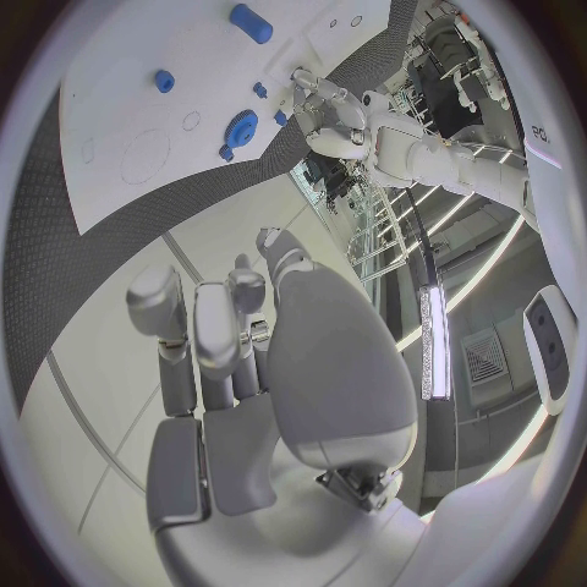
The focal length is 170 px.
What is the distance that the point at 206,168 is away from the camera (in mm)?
258

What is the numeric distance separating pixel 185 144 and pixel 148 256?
0.84 metres

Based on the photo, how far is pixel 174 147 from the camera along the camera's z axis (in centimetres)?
15.4

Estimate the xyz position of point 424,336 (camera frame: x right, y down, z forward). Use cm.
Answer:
(54.7, 14.0, 52.0)

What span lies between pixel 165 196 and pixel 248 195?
108.3 centimetres

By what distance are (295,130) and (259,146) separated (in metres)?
0.14

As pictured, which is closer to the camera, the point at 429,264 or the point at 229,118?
the point at 229,118

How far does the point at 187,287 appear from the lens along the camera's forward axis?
2.742 ft

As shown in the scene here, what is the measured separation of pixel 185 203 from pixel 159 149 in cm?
18.2

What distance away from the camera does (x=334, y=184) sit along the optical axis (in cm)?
182.8

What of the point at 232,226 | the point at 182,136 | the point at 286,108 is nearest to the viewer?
the point at 182,136

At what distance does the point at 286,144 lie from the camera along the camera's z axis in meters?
0.45

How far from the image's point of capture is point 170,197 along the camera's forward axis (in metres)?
0.24

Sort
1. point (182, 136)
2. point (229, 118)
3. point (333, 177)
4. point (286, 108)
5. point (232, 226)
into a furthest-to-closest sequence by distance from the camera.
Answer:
point (333, 177)
point (232, 226)
point (286, 108)
point (229, 118)
point (182, 136)

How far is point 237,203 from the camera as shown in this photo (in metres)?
1.13

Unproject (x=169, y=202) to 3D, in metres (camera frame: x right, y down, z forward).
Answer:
(-0.228, -0.140, 0.250)

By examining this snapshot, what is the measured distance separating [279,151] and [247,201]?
31.74 inches

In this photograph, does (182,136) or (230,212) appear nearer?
(182,136)

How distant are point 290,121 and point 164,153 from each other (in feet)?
1.04

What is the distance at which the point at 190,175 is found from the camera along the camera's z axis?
238 millimetres

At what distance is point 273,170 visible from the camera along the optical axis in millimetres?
595

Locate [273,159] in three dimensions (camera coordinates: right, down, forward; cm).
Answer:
(-5.1, -36.3, 48.8)
